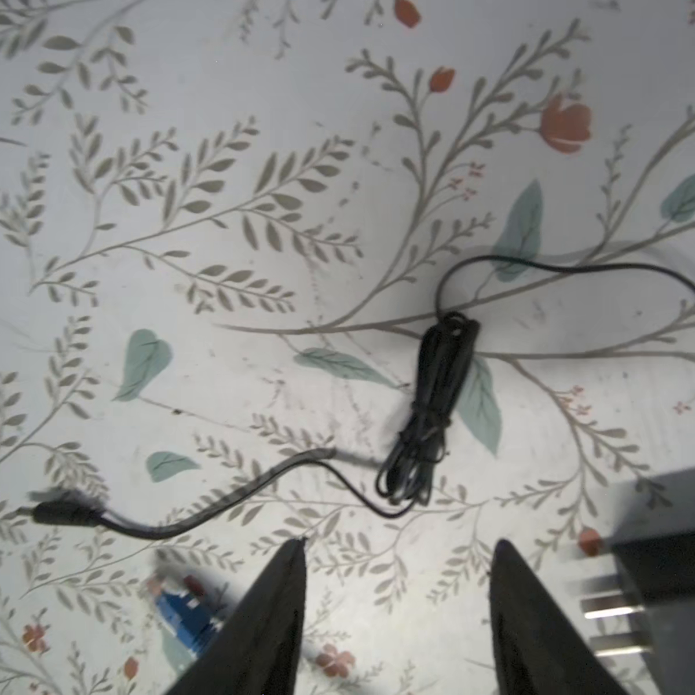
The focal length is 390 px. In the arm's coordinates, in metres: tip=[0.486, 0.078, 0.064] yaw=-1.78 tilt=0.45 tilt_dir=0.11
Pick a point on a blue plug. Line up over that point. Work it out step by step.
Blue plug: at (187, 615)
Where the gripper would land: (410, 494)
Offset right in the image ~ -0.087 m
Offset up in the image ~ -0.052 m
Image right, in the arm's axes = (cos(yaw), sin(yaw)) = (cos(-1.78), sin(-1.78)) = (-0.208, -0.978)
Image up, in the arm's axes = (-sin(yaw), cos(yaw)) = (0.978, -0.208)
Move = offset right * image right + offset up * image up = -0.087 * (-0.208, -0.978) + (-0.052) * (0.978, -0.208) = (-0.033, 0.096) m
New position = tip + move = (0.486, 0.078) + (-0.033, 0.096) = (0.453, 0.174) m
Length of the move = sqrt((-0.033)**2 + 0.096**2) = 0.102 m
Already lined up (within 0.02 m)? 0.102 >= 0.02, so no
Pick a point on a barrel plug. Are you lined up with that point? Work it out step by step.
Barrel plug: at (54, 515)
Where the gripper would land: (410, 494)
Offset right in the image ~ -0.148 m
Offset up in the image ~ -0.021 m
Image right, in the arm's axes = (cos(yaw), sin(yaw)) = (cos(-1.78), sin(-1.78)) = (-0.208, -0.978)
Image up, in the arm's axes = (-sin(yaw), cos(yaw)) = (0.978, -0.208)
Move = offset right * image right + offset up * image up = -0.148 * (-0.208, -0.978) + (-0.021) * (0.978, -0.208) = (0.010, 0.149) m
New position = tip + move = (0.486, 0.078) + (0.010, 0.149) = (0.496, 0.227) m
Length of the move = sqrt(0.010**2 + 0.149**2) = 0.149 m
Lined up (within 0.02 m)? 0.149 >= 0.02, so no
